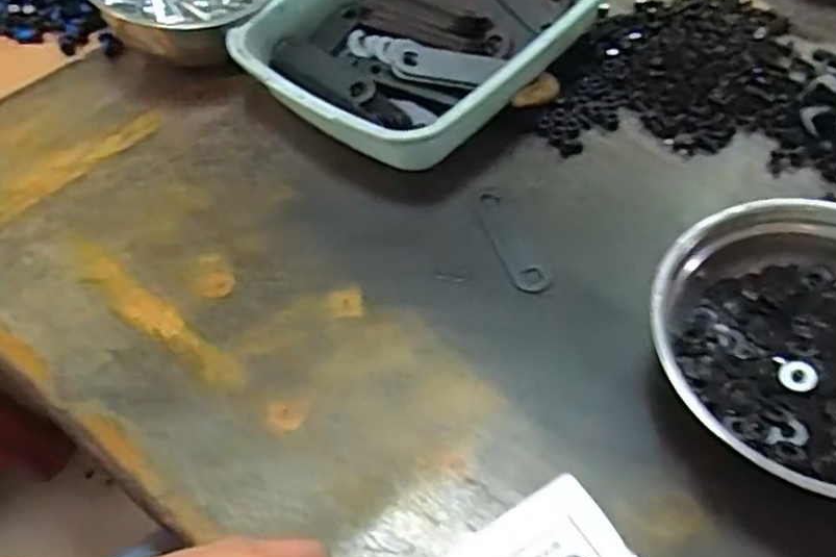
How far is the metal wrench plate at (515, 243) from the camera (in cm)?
58.2
